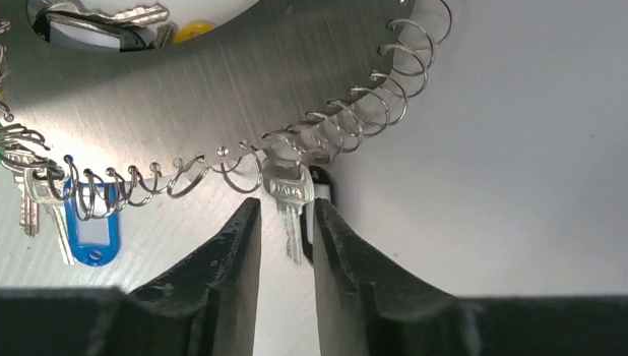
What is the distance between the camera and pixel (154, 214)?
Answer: about 19.7 centimeters
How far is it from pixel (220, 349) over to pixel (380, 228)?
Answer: about 13.1 centimeters
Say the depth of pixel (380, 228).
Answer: about 19.8 centimeters
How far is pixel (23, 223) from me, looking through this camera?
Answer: about 19.9 centimeters
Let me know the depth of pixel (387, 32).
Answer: about 16.6 centimeters
